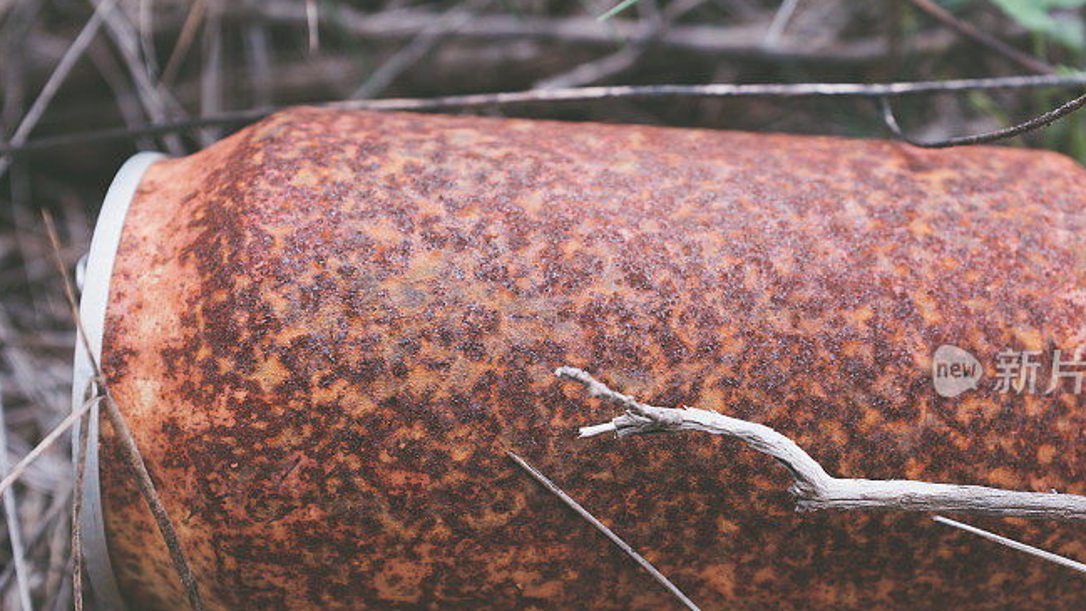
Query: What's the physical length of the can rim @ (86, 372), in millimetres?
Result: Approx. 51 millimetres.
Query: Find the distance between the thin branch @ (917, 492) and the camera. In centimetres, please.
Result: Approx. 13.8 centimetres.
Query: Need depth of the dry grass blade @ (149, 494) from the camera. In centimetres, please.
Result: Approx. 14.0 centimetres.
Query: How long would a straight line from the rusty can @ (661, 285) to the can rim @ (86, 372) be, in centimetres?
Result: Approx. 6.4 centimetres.
